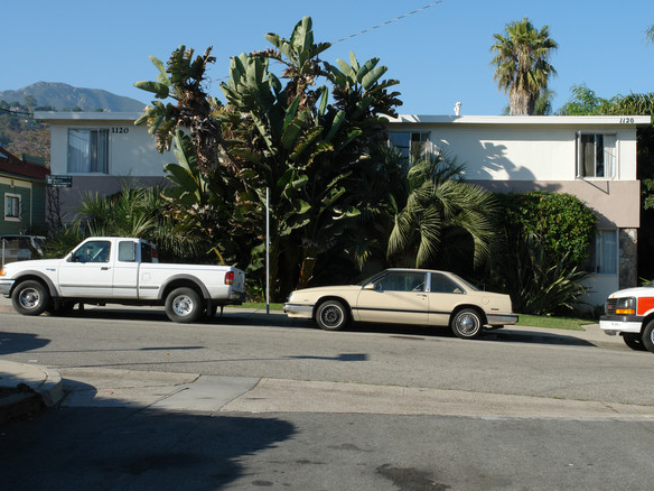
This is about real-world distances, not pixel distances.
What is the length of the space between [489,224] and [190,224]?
8590 millimetres

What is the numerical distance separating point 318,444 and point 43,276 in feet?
35.0

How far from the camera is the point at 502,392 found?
9.25 metres

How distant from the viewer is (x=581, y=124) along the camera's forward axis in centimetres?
2240

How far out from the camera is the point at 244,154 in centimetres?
1758

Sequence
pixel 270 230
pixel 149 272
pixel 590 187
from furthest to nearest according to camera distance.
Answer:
pixel 590 187 > pixel 270 230 > pixel 149 272

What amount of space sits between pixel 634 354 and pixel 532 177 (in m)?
10.5

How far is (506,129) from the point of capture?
22.7 meters

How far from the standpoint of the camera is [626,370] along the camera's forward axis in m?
11.1

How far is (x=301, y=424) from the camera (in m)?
6.95

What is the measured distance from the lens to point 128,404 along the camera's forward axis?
7.67 meters

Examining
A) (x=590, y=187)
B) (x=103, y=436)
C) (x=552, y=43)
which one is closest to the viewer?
(x=103, y=436)

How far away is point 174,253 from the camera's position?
2058cm

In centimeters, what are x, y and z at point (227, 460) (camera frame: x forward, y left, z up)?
(558, 84, -181)

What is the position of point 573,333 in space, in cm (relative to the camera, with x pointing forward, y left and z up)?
(1609, -607, -216)

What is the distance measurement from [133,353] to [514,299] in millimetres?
12939

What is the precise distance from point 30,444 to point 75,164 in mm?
19313

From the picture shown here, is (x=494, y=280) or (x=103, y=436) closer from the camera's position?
(x=103, y=436)

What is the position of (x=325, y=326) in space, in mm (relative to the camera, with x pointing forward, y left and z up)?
(14511, 36, -1787)

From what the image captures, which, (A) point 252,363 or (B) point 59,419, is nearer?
(B) point 59,419

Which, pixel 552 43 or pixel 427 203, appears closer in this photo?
pixel 427 203

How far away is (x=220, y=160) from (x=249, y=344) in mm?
8951

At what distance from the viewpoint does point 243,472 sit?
5.27 metres
